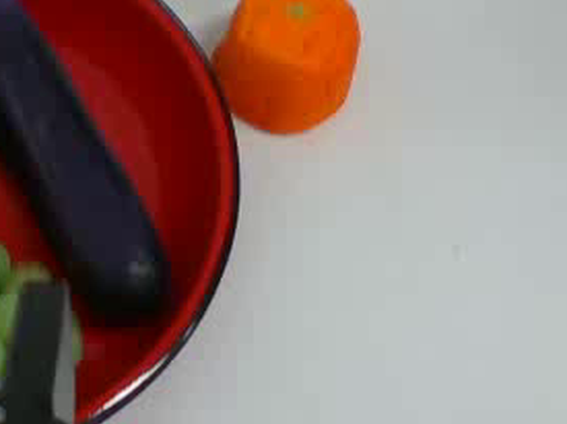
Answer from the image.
The scene depth at point 304,167 is 53.4 centimetres.
The estimated depth of point 347,153 from the camera is 54.0 centimetres.
Point 71,268 and point 89,285 are 1.1 centimetres apart.
The Euclidean distance from point 436,346 to point 347,153 measures 9.0 centimetres.
The estimated distance from point 304,167 to point 108,204 is 9.8 centimetres.
